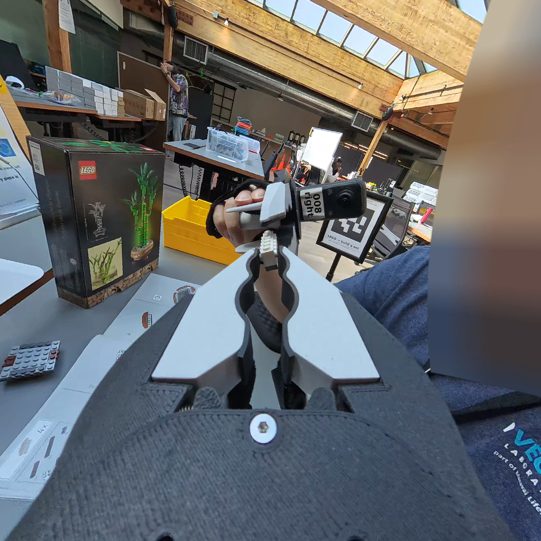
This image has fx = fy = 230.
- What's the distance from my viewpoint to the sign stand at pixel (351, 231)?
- It's about 105.1 centimetres away.
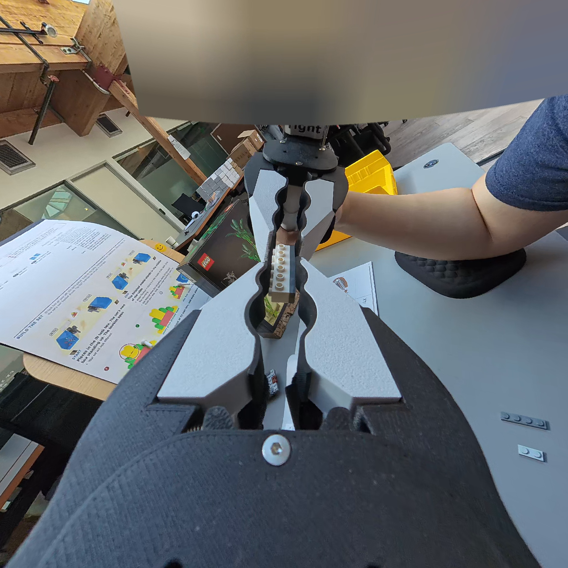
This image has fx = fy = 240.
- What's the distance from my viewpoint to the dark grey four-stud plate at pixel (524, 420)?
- It's about 23.7 centimetres away.
